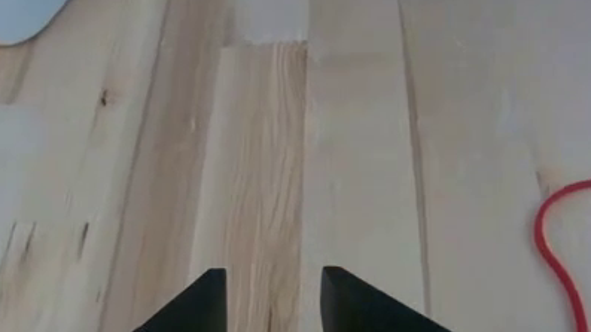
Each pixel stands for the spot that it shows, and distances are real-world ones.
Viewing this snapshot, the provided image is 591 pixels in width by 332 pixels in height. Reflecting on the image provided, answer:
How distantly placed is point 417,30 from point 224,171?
11.3 centimetres

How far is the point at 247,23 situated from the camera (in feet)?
0.838

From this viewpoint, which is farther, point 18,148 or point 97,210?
point 18,148

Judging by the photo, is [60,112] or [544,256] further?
[60,112]

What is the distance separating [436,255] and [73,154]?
16.7 centimetres

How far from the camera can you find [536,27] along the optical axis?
0.760 ft

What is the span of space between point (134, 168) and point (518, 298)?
16.1 cm

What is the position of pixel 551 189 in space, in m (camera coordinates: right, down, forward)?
(0.093, 0.009, 0.189)

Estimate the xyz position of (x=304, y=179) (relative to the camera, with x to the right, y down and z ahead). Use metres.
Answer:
(0.003, 0.006, 0.202)

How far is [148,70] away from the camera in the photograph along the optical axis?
0.807 feet

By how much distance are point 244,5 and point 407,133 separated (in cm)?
11.6

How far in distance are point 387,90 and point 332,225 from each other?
70mm

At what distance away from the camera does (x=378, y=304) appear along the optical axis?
0.086 m

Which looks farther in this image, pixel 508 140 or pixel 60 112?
pixel 60 112

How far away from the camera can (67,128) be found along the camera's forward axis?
0.231 m

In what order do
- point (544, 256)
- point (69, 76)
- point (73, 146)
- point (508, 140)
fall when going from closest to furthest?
1. point (544, 256)
2. point (508, 140)
3. point (73, 146)
4. point (69, 76)

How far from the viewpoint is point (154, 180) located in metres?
0.209

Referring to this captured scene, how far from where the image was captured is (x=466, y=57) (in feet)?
0.746

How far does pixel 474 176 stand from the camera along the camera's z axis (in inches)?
7.69

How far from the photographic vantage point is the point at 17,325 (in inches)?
7.03

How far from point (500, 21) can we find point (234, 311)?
17.6 centimetres

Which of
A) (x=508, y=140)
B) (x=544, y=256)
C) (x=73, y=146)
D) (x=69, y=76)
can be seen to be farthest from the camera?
(x=69, y=76)

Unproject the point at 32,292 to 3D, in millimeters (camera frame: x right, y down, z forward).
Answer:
(-110, 53, 186)
